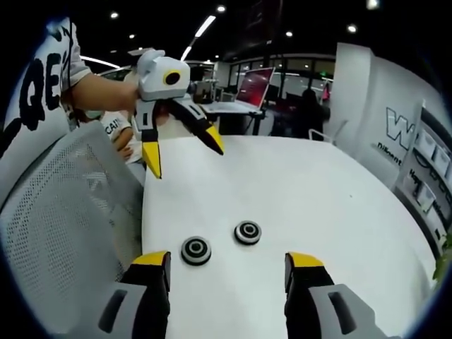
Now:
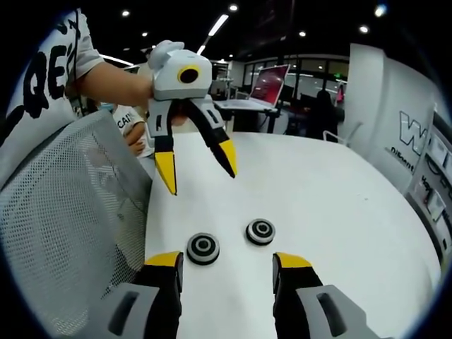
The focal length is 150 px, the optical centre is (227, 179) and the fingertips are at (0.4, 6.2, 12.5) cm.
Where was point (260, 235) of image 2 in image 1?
[247, 236]
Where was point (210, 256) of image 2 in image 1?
[202, 257]
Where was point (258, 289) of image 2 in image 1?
[249, 288]
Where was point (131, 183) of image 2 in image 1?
[122, 189]
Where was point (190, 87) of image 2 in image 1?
[173, 88]
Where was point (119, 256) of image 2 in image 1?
[115, 262]
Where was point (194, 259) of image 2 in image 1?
[188, 260]
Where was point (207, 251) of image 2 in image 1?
[199, 252]
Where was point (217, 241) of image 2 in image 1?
[208, 244]
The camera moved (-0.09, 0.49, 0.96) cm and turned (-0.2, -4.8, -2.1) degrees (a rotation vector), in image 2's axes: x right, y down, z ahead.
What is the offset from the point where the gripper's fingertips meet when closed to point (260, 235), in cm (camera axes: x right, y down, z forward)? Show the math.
Match in image 1: (247, 236)
Lens distortion: small
With the camera's turn undone = (247, 236) rotated by (0.2, 4.8, 2.1) degrees = (258, 237)
Shift in x = 258 − 260 = -2 px, too small to triangulate
Depth by eye ≈ 19.8 cm
Right of the camera ≈ 4.6 cm
Down from the camera ≈ 7.9 cm
Offset = (right, down, depth) − fingertips = (4.6, 7.9, 19.8) − (0.4, 6.2, 12.5) = (4.2, 1.7, 7.3) cm
If I closed now, would that point be between the fingertips? no
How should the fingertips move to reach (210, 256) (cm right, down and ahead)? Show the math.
Match in image 1: (202, 257)
Lens distortion: too large to triangulate
Depth by eye ≈ 16.7 cm
Right of the camera ≈ -2.2 cm
Down from the camera ≈ 9.5 cm
Offset = (right, down, depth) − fingertips = (-2.2, 9.5, 16.7) − (0.4, 6.2, 12.5) = (-2.6, 3.3, 4.2) cm
If I closed now, would that point be between the fingertips? no
